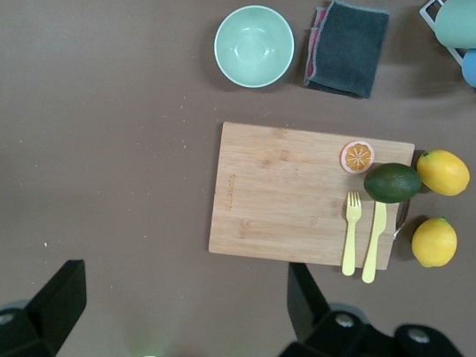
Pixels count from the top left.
From the viewpoint of this photo, the slice seen at (357, 154) is 58 cm away.
The width of the slice seen at (357, 154) is 6 cm.
Going straight from the cutting board seen at (284, 184) to the slice seen at (357, 154) covers 13 cm.
